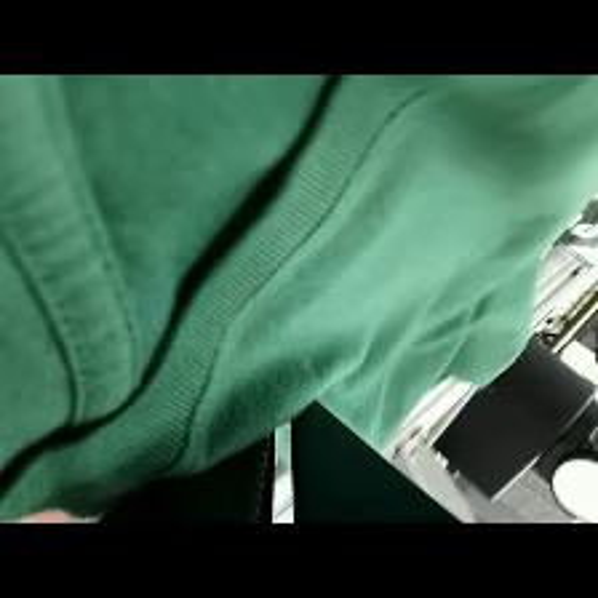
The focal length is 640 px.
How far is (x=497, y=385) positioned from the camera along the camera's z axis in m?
0.547

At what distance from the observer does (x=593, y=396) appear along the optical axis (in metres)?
0.523

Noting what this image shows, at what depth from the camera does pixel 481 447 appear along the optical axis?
573 millimetres

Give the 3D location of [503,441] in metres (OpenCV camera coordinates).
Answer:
(0.194, 0.115, 0.553)

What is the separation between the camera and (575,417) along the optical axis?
1.686 feet

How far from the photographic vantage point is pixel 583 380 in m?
0.536

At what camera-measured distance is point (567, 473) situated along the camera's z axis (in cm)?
51.5

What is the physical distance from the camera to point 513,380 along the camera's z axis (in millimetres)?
537

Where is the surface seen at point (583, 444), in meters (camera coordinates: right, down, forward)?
(0.243, 0.108, 0.512)

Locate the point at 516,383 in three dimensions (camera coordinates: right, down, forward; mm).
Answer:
(199, 62, 536)

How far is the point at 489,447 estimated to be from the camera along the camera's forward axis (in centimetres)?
56.7

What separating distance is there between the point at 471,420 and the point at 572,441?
0.275ft

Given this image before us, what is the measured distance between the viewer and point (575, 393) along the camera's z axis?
0.525 metres
